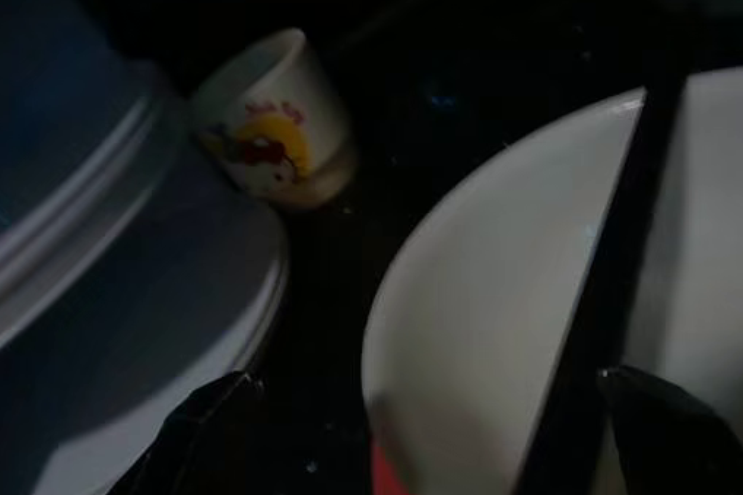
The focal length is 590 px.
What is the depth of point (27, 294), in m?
0.211
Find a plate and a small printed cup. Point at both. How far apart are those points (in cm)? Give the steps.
Plate: at (730, 349), depth ≈ 16.2 cm
Small printed cup: at (270, 116), depth ≈ 31.3 cm
Offset across the image ≈ 19.4 cm
Depth offset = 31.3 − 16.2 = 15.1 cm
Straight-line distance = √(offset across the image² + depth offset²) = √(19.4² + 15.1²) = 24.6 cm
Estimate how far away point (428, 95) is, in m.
0.382
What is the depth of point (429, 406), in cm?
15.7
